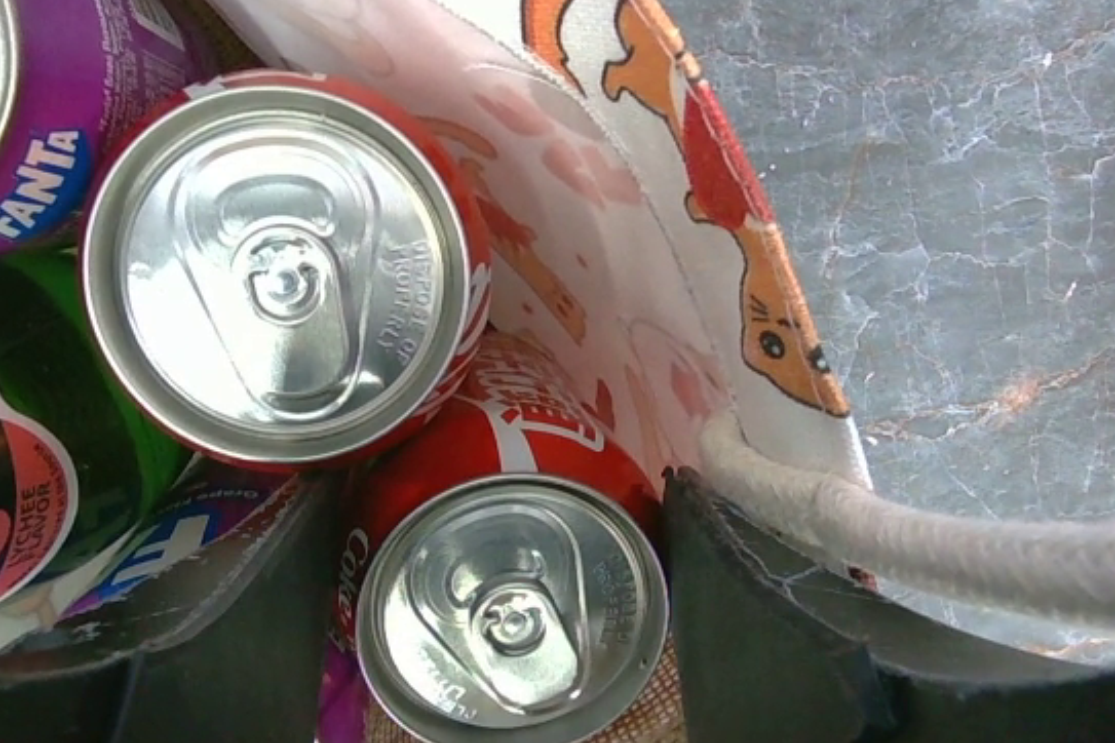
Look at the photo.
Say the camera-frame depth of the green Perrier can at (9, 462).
118 mm
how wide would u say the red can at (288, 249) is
56 mm
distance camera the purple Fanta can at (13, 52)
108 mm
